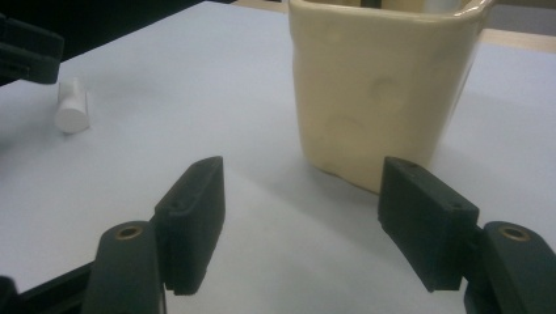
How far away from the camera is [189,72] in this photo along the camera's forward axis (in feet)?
1.118

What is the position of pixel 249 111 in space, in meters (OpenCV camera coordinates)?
(-0.026, -0.043, 0.269)

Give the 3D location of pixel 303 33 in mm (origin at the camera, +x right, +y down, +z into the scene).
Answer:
(12, -59, 135)

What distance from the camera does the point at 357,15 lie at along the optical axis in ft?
0.377

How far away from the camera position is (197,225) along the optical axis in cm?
7.0

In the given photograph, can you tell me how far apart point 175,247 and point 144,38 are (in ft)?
1.517

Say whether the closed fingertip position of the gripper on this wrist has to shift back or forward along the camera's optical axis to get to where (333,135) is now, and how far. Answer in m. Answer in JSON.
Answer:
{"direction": "forward", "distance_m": 0.052}

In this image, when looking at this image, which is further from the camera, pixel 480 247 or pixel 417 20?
pixel 417 20

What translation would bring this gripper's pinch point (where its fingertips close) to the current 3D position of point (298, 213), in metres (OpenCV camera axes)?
(0.004, 0.030, 0.070)

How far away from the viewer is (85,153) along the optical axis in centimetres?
25.2

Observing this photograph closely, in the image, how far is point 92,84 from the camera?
13.74 inches

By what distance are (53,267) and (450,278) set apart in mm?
212

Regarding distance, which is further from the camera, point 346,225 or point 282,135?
point 282,135

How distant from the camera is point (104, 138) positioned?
26.6 centimetres

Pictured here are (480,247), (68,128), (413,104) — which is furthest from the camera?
(68,128)

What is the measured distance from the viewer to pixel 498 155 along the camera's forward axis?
19.8cm

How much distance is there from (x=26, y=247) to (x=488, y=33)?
0.531 m

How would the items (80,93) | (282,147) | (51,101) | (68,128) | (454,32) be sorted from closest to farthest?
1. (454,32)
2. (282,147)
3. (68,128)
4. (80,93)
5. (51,101)

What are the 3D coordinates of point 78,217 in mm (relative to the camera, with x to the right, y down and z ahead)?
(-141, 43, 201)

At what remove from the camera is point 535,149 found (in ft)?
0.649

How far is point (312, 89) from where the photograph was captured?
15.2cm

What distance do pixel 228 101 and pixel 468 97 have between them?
220 millimetres

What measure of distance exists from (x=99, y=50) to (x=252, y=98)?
300mm

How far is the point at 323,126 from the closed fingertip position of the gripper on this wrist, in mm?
60

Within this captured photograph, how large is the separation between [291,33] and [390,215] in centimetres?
10.0

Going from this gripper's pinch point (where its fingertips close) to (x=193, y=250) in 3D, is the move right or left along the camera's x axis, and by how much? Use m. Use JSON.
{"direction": "left", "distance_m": 0.029}

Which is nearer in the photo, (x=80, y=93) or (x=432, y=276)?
(x=432, y=276)
